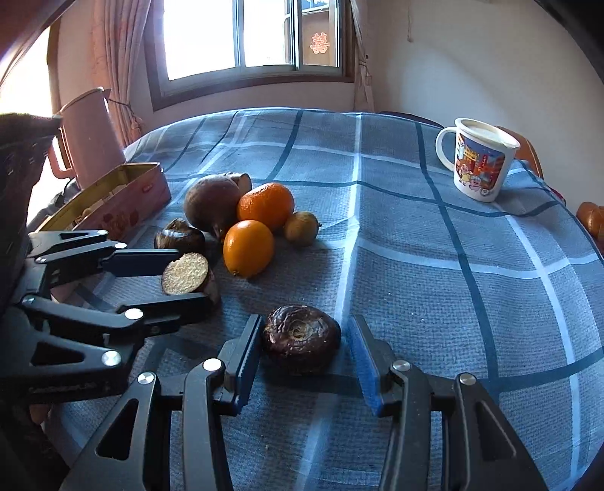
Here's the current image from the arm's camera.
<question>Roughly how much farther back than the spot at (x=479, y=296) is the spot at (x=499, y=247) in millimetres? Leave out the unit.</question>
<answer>35</answer>
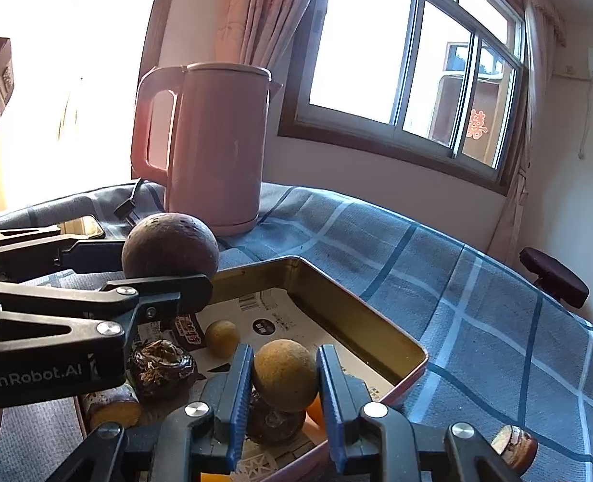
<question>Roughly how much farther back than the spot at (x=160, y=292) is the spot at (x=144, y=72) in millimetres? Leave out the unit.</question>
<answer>700</answer>
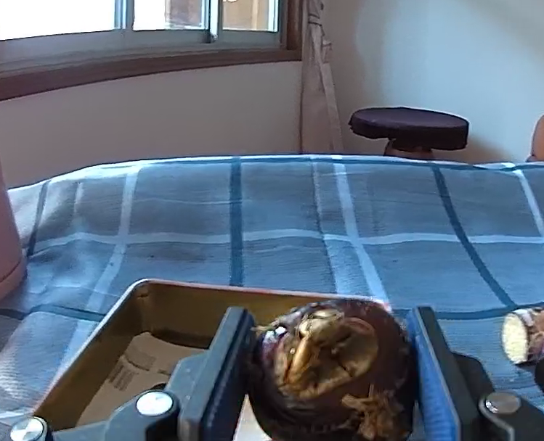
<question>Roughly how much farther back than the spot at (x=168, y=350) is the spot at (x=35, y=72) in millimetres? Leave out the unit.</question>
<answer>750</answer>
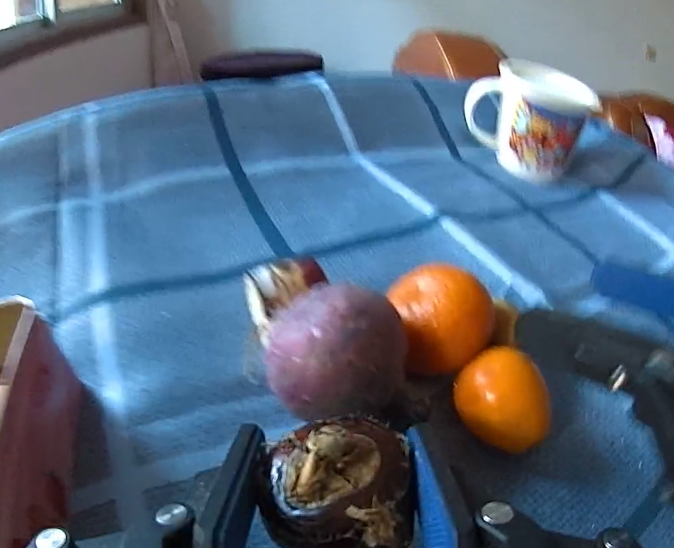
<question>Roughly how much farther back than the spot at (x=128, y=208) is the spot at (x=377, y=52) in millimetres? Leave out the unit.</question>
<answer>1889</answer>
